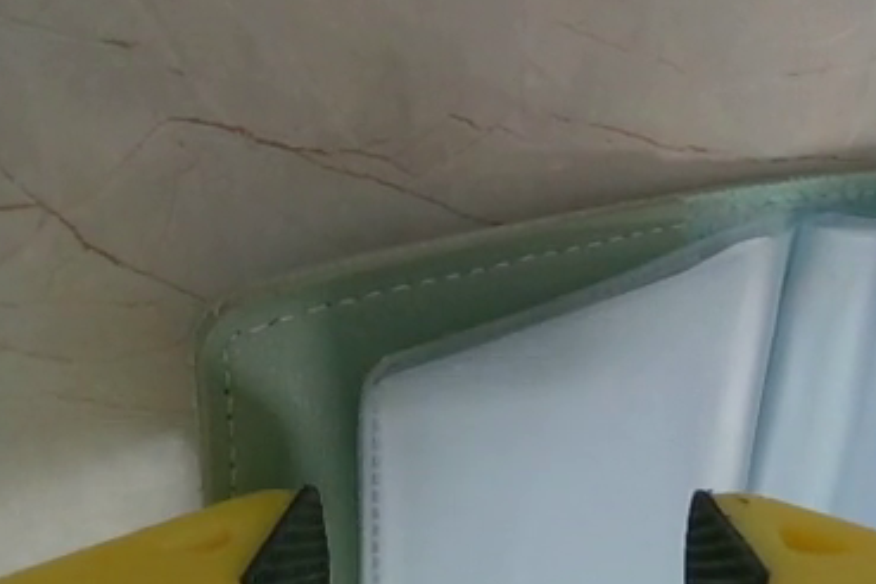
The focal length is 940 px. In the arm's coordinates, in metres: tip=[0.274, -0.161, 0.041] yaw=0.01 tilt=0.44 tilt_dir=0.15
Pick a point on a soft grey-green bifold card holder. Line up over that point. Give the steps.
Soft grey-green bifold card holder: pixel (703, 376)
Spot straight below the gripper: (446, 449)
Offset right in the picture ~ 0.037 m
Offset up in the picture ~ -0.002 m
Picture right, in the arm's axes = (cos(yaw), sin(yaw)) = (cos(0.01), sin(0.01)) = (1.000, 0.010)
Picture up, in the arm's axes = (-sin(yaw), cos(yaw)) = (-0.010, 1.000)
Move = offset right * picture right + offset up * picture up = 0.037 * (1.000, 0.010) + (-0.002) * (-0.010, 1.000) = (0.037, -0.002) m
New position = tip + move = (0.274, -0.161) + (0.037, -0.002) = (0.311, -0.163) m
Distance to move = sqrt(0.037**2 + (-0.002)**2) = 0.037 m
Already lined up (within 0.02 m)? 0.037 >= 0.02, so no
